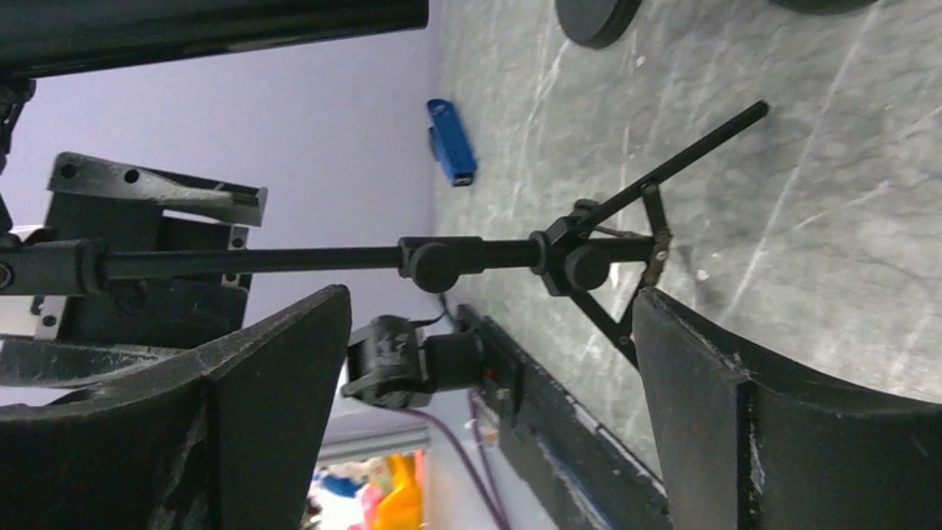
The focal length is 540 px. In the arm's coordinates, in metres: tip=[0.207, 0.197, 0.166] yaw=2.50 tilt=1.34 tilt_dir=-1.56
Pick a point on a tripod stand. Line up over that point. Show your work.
Tripod stand: pixel (71, 268)
Going straight down, the gripper lands at: (880, 278)
Error right in the image ≈ -0.103 m
Error up in the image ≈ 0.004 m
Image right, in the arm's axes = (cos(yaw), sin(yaw)) = (cos(2.50), sin(2.50)) = (-0.801, 0.598)
Image up, in the arm's axes = (-sin(yaw), cos(yaw)) = (-0.598, -0.801)
Move = error right × image right + error up × image up = -0.103 × (-0.801, 0.598) + 0.004 × (-0.598, -0.801) = (0.080, -0.065) m
Target = tip + move = (0.207, 0.197) + (0.080, -0.065) = (0.287, 0.132) m
Distance to move = √(0.080² + (-0.065)²) = 0.103 m
Lined up already (within 0.02 m)? 0.103 ≥ 0.02, so no
